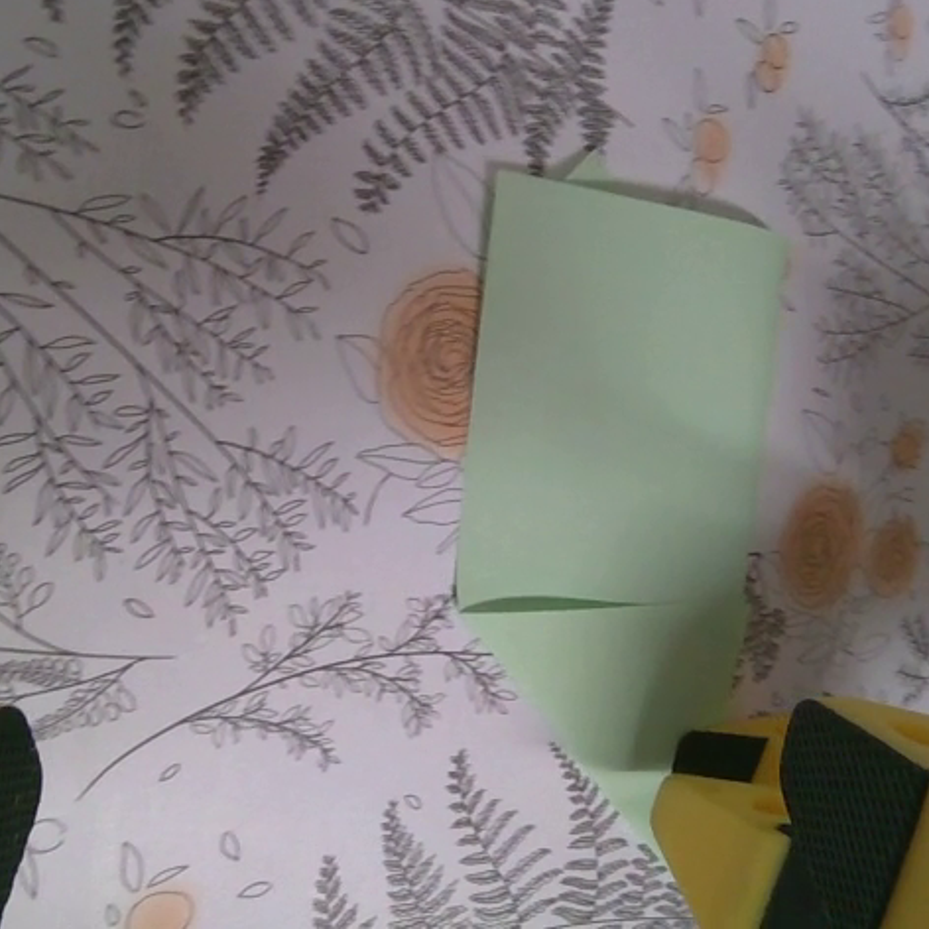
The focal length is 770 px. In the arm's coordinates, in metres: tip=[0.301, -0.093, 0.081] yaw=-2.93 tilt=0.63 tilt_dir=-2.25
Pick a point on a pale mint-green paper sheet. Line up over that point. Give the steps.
Pale mint-green paper sheet: pixel (624, 372)
Spot straight below the gripper: (237, 612)
Gap right in the image: about 0.102 m
Gap up in the image: about 0.048 m
Image right, in the arm's axes = (cos(yaw), sin(yaw)) = (cos(-2.93), sin(-2.93)) = (-0.978, -0.210)
Image up, in the arm's axes = (-sin(yaw), cos(yaw)) = (0.210, -0.978)
Move = gap right * image right + gap up * image up = 0.102 * (-0.978, -0.210) + 0.048 * (0.210, -0.978) = (-0.090, -0.068) m
Target = tip + move = (0.301, -0.093) + (-0.090, -0.068) = (0.211, -0.161) m
Length of the move = sqrt((-0.090)^2 + (-0.068)^2) = 0.113 m
Lined up to begin with (within 0.02 m)? 0.113 >= 0.02, so no
